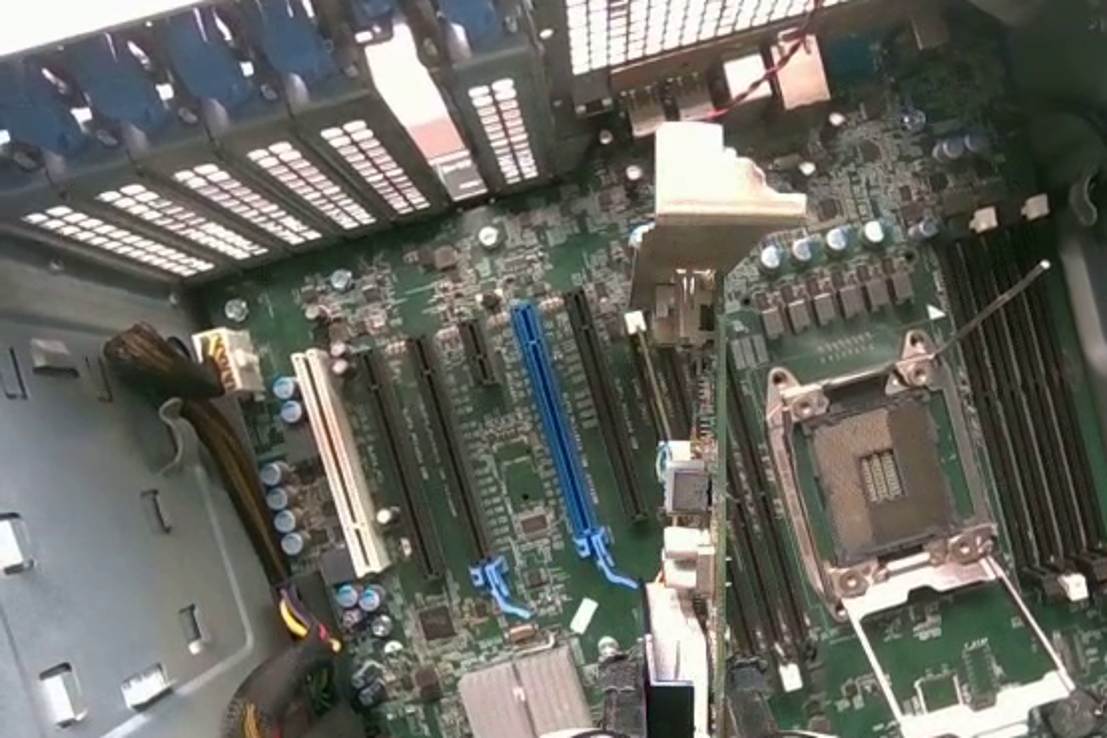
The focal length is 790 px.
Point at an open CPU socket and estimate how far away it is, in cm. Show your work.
Location: (878, 471)
Edges: (811, 583), (992, 514)
Span in the image = sqrt((992 - 811)^2 + (583 - 514)^2) = 194 px
Physical span ≈ 7.7 cm
Distance = focal length * physical span / span in the image = 790 * 7.7 / 194 = 31.4 cm
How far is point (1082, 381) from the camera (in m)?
0.31
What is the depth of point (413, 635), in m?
0.30
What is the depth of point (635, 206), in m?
0.30
